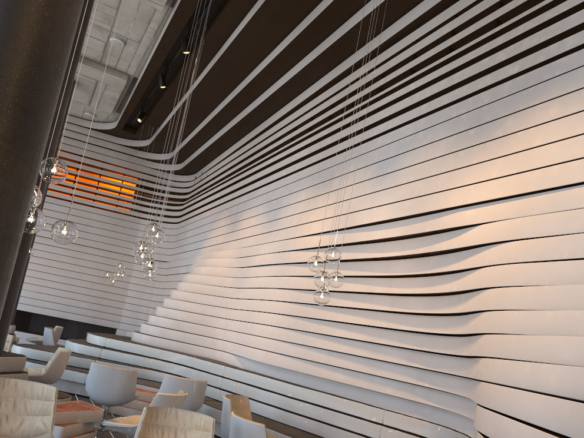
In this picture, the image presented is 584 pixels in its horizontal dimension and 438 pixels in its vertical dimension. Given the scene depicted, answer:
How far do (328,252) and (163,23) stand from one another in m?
5.73

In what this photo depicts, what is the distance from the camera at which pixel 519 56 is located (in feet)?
14.9

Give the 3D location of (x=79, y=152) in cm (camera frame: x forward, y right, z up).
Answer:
(1401, -567, 175)

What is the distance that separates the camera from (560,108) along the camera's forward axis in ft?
12.9

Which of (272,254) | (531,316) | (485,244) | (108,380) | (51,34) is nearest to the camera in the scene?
(51,34)

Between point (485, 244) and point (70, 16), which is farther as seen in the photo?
point (485, 244)

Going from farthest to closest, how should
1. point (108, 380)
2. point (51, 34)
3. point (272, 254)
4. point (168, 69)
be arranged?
point (168, 69) → point (272, 254) → point (108, 380) → point (51, 34)

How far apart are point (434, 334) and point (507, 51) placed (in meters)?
2.67

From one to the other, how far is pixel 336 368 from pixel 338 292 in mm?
934

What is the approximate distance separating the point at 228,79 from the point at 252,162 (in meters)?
1.58

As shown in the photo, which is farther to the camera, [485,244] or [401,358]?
[401,358]

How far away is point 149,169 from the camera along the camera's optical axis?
1457 centimetres

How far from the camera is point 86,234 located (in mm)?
13716

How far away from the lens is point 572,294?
10.8 feet

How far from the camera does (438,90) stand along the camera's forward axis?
17.5 feet

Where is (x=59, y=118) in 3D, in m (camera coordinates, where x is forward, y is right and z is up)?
(6.11, -2.68, 1.16)

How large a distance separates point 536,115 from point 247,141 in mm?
7205

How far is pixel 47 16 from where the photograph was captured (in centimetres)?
193

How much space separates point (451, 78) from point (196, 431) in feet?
13.1

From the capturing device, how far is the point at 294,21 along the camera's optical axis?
24.6 feet

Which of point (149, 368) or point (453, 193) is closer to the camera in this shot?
point (453, 193)

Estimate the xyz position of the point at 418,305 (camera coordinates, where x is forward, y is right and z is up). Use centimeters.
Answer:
(522, 129, -88)

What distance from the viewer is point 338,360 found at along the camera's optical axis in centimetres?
623
